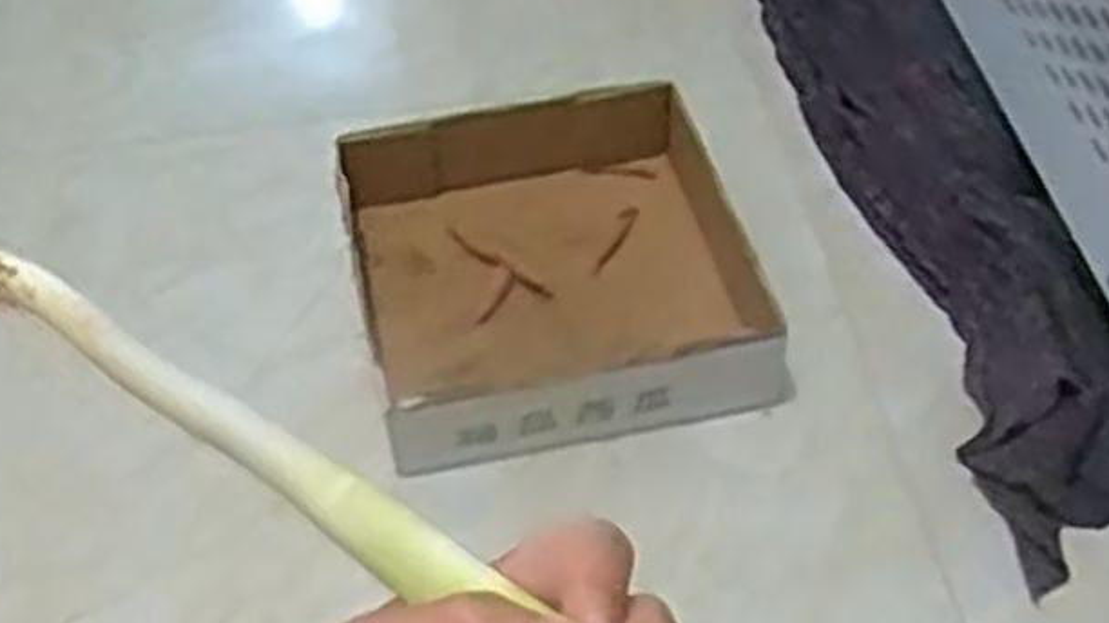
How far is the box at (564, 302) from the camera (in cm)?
118.9
